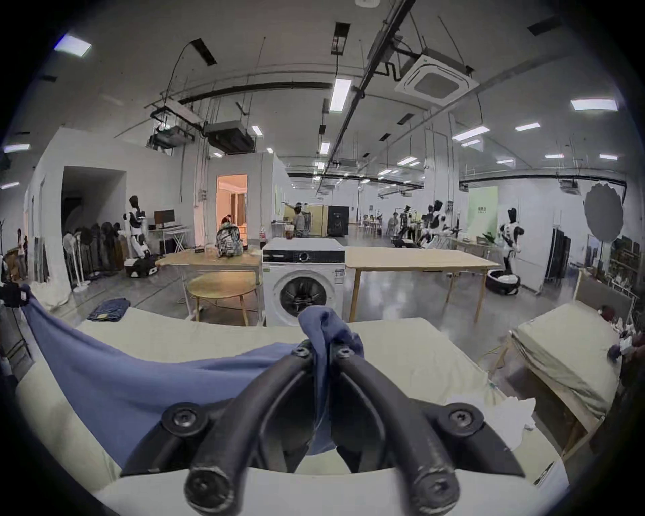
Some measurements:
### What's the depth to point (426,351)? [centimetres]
approx. 66.0 centimetres

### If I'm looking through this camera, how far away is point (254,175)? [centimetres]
approx. 561.1 centimetres

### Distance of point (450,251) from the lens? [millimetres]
approx. 2145 millimetres

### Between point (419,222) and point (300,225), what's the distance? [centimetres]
approx. 399.9 centimetres

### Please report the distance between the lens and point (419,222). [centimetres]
approx. 589.5 centimetres

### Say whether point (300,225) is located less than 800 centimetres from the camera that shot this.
yes

